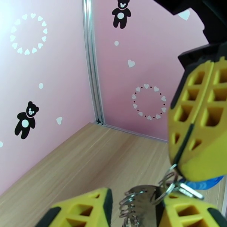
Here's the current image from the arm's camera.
Please say distance from gripper finger tip until the blue-tagged key located at (x=204, y=184). Answer in cm. roughly 4.3 cm
